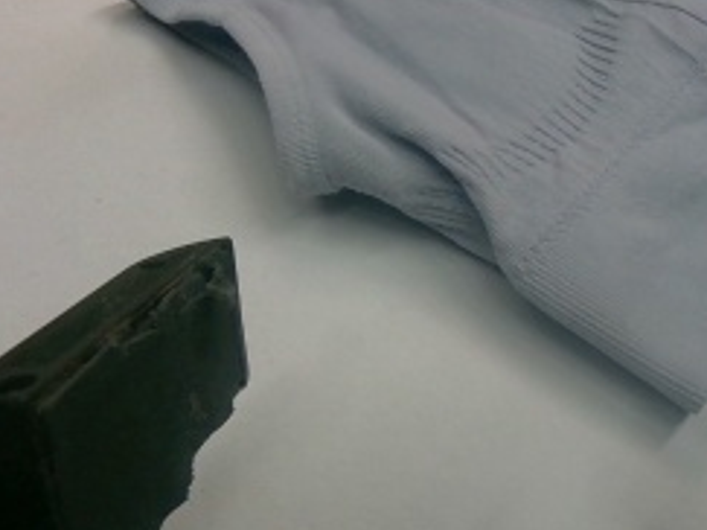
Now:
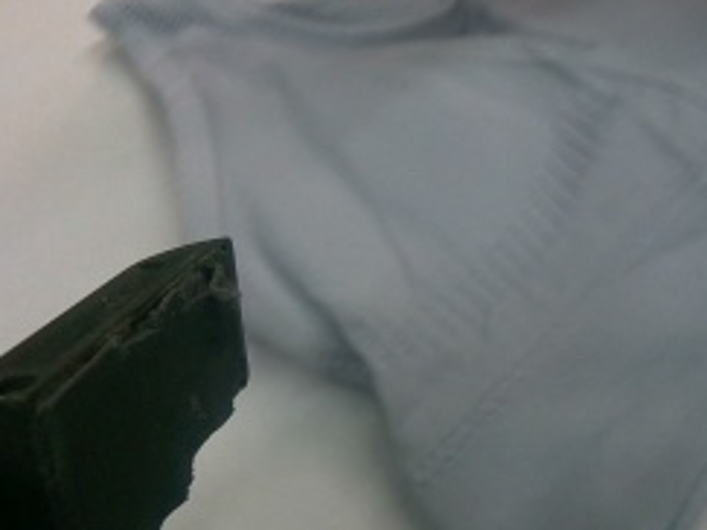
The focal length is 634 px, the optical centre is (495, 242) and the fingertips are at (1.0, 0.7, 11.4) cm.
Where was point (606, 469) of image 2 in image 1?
[675, 267]
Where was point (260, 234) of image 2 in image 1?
[344, 96]
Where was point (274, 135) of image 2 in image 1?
[337, 34]
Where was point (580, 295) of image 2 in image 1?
[627, 145]
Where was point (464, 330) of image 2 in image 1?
[539, 163]
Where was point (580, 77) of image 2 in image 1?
out of view
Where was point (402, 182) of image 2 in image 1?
[459, 67]
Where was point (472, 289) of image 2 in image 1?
[539, 138]
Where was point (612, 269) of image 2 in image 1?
[648, 129]
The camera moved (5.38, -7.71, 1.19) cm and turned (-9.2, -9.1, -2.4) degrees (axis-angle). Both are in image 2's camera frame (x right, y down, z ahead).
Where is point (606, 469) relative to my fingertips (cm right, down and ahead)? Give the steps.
Match in image 1: (675, 267)
Lens distortion: small
Corrected for the turn = (675, 267) rotated by (9.2, 9.1, 2.4) degrees = (792, 173)
Shift in y = 173 - 469 = -296 px
Pixels from centre = 173 - 242 = -69 px
Depth = (focal length × move down - pixels from centre × move ahead) / shift = (634 × (-7.71) - (-69) × 1.19) / (-296) = (-4888.14 - (-82.11)) / (-296) = -4806.03 / (-296) = 16.2 cm
Right of the camera = (x - centre x) × depth / focal length = (606 - 495) × 16.2 / 634 = 2.8 cm
Down from the camera = (y - centre y) × depth / focal length = (469 - 242) × 16.2 / 634 = 5.8 cm
Offset = (right, down, depth) - fingertips = (2.8, 5.8, 16.2) - (1.0, 0.7, 11.4) = (1.8, 5.1, 4.8) cm
Is that point where the fingertips would close? no
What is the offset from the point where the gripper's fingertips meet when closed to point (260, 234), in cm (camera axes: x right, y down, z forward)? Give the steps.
Match in image 1: (344, 96)
Lens distortion: small
Corrected for the turn = (344, 96) rotated by (9.2, 9.1, 2.4) degrees = (451, -16)
Shift in y = -16 - 234 = -250 px
Pixels from centre = -16 - 242 = -258 px
Depth = (focal length × move down - pixels from centre × move ahead) / shift = (634 × (-7.71) - (-258) × 1.19) / (-250) = (-4888.14 - (-307.02)) / (-250) = -4581.12 / (-250) = 18.3 cm
Right of the camera = (x - centre x) × depth / focal length = (260 - 495) × 18.3 / 634 = -6.8 cm
Down from the camera = (y - centre y) × depth / focal length = (234 - 242) × 18.3 / 634 = -0.2 cm
Offset = (right, down, depth) - fingertips = (-6.8, -0.2, 18.3) - (1.0, 0.7, 11.4) = (-7.8, -0.9, 6.9) cm
Is that point where the fingertips would close? no
